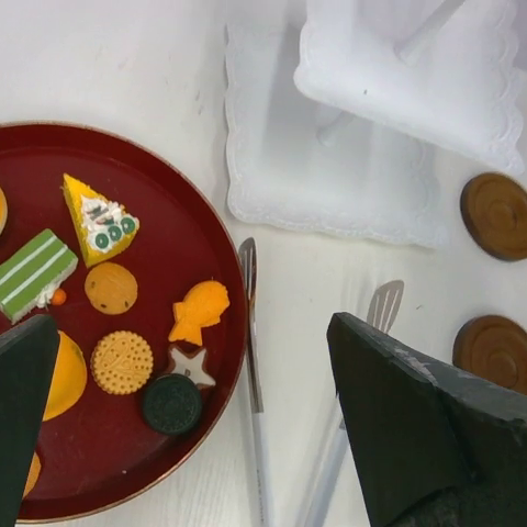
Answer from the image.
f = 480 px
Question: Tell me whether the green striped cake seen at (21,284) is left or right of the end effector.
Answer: That's left.

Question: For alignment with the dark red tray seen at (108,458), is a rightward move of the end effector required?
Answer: nope

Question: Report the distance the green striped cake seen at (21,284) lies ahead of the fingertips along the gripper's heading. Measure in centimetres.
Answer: That'd be 12.7 centimetres.

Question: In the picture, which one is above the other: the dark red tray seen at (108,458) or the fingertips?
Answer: In the picture, the fingertips are above the dark red tray seen at (108,458).

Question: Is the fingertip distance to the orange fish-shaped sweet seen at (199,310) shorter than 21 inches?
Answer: yep

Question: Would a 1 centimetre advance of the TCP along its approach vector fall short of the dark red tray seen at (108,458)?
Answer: yep

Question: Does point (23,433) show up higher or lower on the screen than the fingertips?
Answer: In the 2D image, point (23,433) appears lower than the fingertips.

